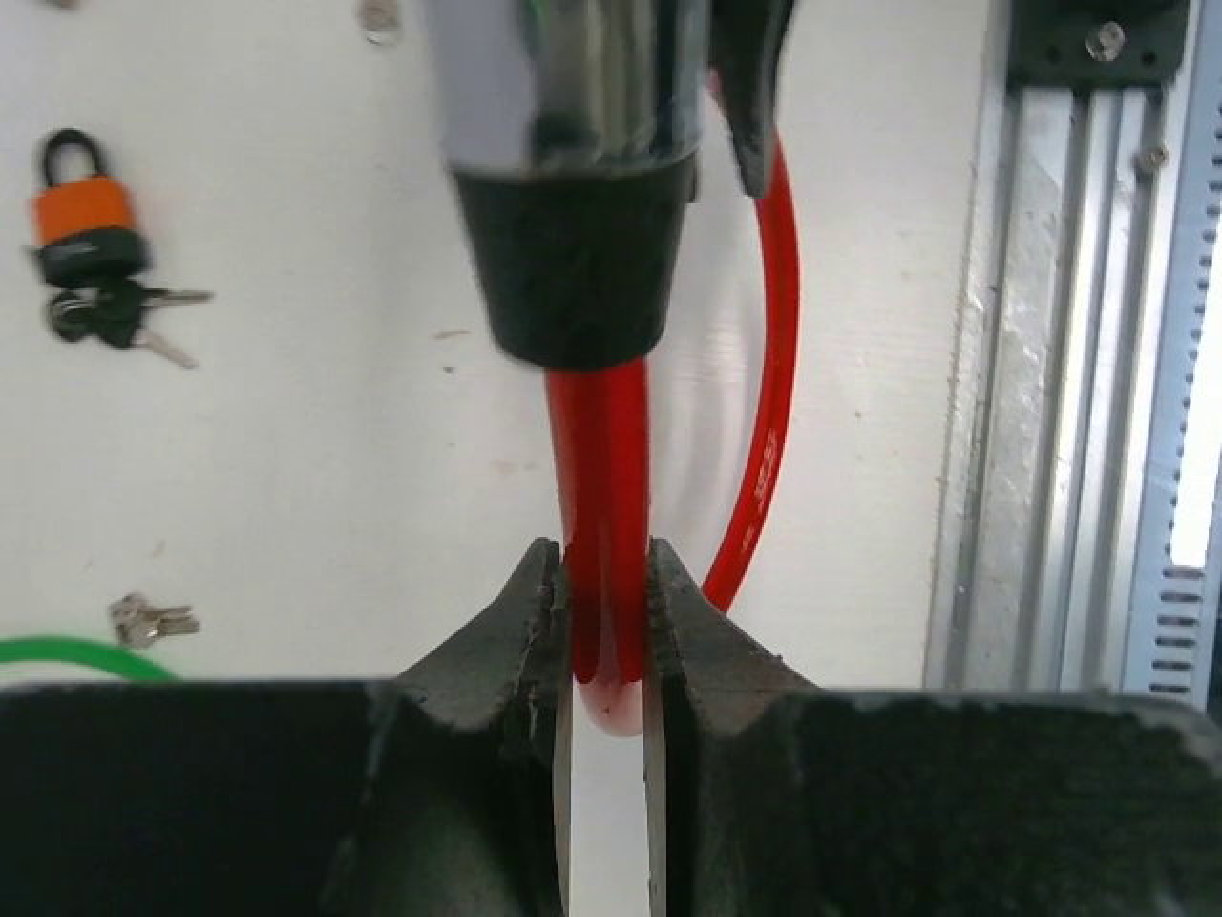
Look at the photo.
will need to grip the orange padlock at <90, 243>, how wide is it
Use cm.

Roughly 4 cm.

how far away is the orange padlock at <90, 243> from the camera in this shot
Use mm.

Roughly 340 mm.

